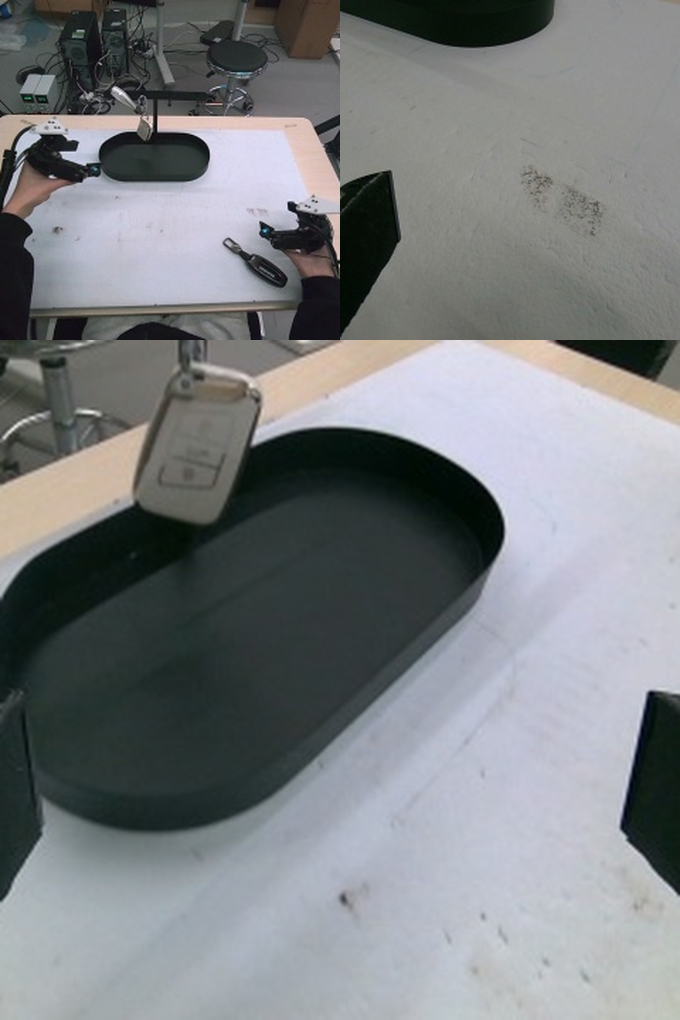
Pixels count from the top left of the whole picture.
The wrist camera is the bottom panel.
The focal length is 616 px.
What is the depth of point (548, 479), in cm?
43.3
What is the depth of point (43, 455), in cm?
132.6
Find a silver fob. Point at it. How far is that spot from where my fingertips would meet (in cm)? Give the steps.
Where the fingertips would meet: at (325, 714), depth ≈ 11.2 cm
Silver fob: at (197, 452), depth ≈ 24.7 cm
Forward = object depth - fingertip depth = 24.7 - 11.2 = 13.5 cm
Right of the fingertips ≈ -3.9 cm
Down from the fingertips ≈ -9.8 cm
Straight-line distance = √(forward² + right² + down²) = √(13.5² + (-3.9)² + (-9.8)²) = 17.1 cm
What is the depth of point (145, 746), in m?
0.259
